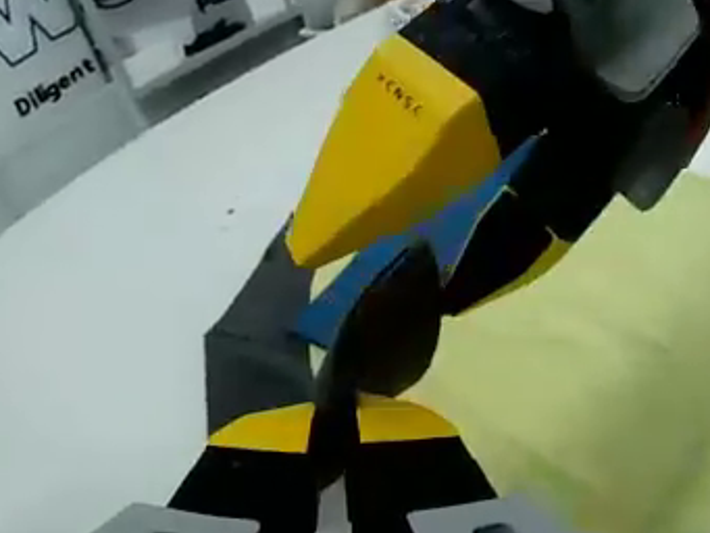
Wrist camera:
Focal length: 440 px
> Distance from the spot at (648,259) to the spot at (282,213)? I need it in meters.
~0.366 meters
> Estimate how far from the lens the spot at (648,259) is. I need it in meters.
About 0.277 meters.
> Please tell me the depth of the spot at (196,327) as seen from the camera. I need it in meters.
It's 0.383 meters away.
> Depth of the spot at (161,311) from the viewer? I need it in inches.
16.3 inches from the camera.
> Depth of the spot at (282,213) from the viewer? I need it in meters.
Somewhere near 0.478 meters.
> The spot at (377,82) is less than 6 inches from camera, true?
Yes.
